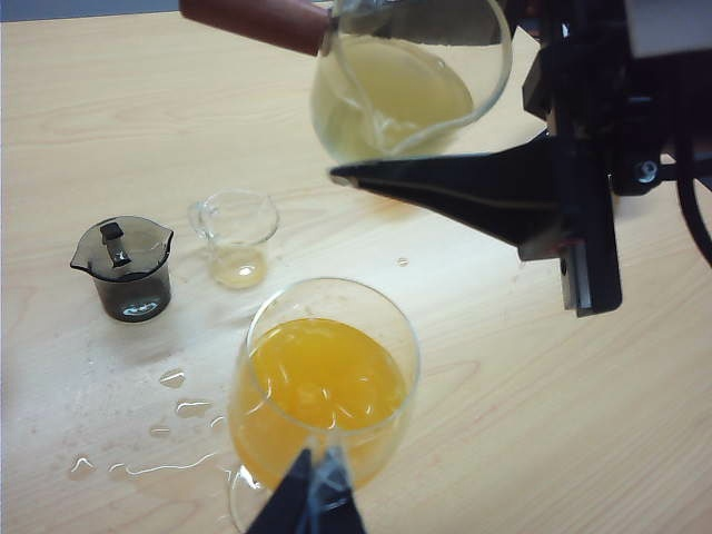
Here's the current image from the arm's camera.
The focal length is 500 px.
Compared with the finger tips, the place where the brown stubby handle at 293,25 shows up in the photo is higher.
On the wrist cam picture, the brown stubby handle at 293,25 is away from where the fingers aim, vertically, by 0.069 m up.
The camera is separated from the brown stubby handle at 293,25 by 0.162 m.
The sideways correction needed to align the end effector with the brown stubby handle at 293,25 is 0.015 m left.
